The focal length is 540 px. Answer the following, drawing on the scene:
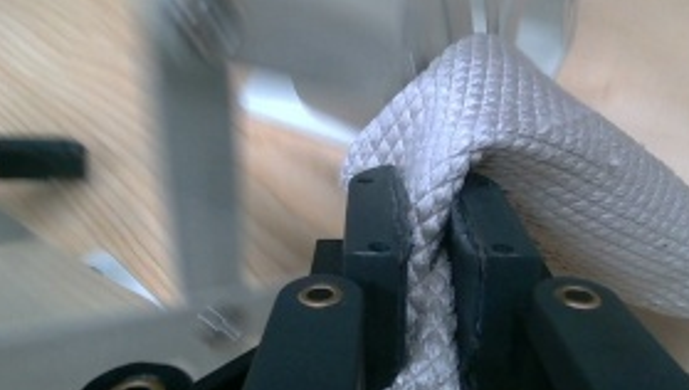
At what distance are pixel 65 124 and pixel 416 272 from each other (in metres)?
0.27

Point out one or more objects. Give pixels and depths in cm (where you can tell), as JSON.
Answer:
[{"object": "white cloth", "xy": [593, 196], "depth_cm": 10.0}, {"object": "rack", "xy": [260, 11]}]

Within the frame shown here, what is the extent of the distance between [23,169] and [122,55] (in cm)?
9.0

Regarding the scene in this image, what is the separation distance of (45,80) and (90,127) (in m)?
0.06

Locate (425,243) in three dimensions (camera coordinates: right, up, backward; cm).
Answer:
(1.4, -0.8, -9.3)

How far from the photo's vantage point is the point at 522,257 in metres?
0.07

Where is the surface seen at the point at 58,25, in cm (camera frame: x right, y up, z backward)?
(-18.2, 10.8, -35.0)

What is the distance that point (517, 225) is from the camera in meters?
0.08

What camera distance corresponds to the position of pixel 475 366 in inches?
3.11

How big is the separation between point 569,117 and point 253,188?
16.3 cm

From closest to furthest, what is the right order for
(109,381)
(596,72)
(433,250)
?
(109,381) < (433,250) < (596,72)

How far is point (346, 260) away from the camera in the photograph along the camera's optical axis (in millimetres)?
78

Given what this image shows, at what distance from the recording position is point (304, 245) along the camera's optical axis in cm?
21.9

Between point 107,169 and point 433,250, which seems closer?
point 433,250

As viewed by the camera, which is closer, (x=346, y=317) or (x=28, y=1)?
(x=346, y=317)

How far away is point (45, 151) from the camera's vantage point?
0.871 ft

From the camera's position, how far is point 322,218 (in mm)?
223

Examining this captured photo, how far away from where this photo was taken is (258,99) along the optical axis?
0.27 metres
